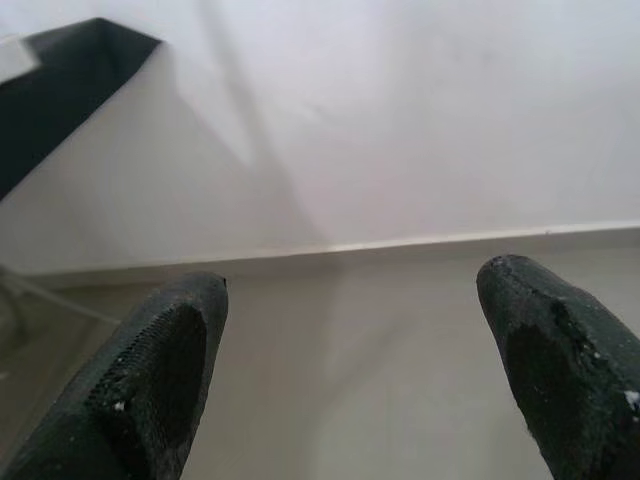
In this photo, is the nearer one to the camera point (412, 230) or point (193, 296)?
point (193, 296)

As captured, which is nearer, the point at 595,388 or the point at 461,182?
the point at 595,388

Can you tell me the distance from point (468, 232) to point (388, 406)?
1.399ft

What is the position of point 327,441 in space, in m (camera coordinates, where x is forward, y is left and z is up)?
(0.803, -0.014, -0.410)

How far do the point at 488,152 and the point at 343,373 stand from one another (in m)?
0.546

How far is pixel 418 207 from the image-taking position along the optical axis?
0.897 meters

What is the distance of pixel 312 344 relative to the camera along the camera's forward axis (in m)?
0.923

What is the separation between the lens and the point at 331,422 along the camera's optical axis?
0.820 meters

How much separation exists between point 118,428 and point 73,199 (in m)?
1.043

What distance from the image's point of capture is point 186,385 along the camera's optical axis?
7.7 centimetres

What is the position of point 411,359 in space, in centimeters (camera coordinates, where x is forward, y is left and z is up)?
(85.1, -19.2, -26.1)

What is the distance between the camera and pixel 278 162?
2.780 feet

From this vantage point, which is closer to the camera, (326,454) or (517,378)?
(517,378)

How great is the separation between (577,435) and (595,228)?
1.027 m

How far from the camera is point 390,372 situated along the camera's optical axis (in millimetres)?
847

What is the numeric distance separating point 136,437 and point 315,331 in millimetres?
905

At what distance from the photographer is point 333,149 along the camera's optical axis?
0.824m

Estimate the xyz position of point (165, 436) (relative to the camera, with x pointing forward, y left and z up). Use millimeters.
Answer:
(69, 27, -35)

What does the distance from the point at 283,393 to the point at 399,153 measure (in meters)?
0.560

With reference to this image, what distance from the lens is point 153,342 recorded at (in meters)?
0.066

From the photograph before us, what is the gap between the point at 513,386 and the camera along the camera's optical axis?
0.083 m
